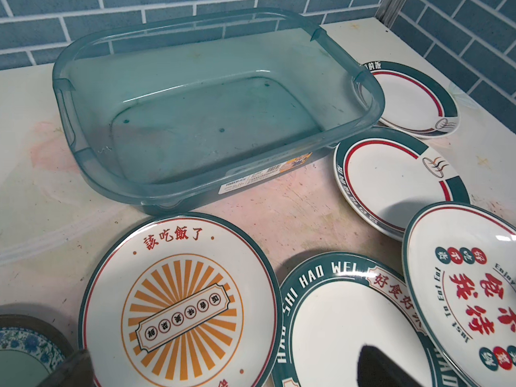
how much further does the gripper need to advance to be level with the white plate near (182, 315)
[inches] 4.8in forward.
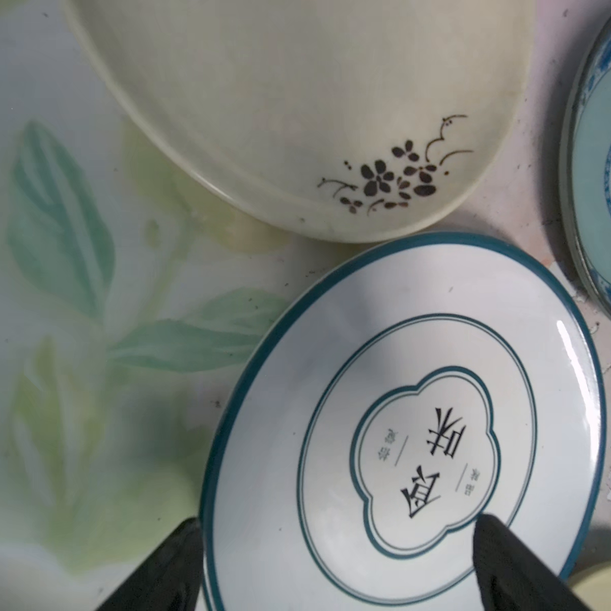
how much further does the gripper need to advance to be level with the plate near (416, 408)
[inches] 2.0in forward.
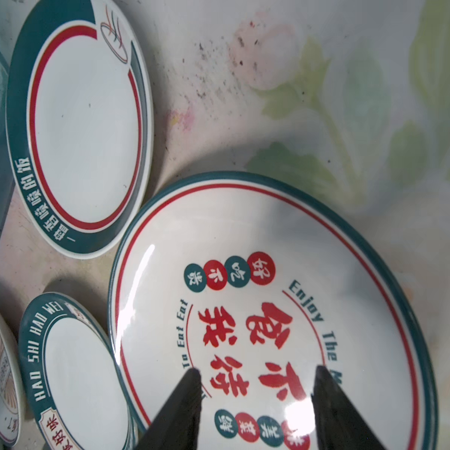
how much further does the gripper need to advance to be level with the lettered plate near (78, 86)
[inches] 6.7in forward.
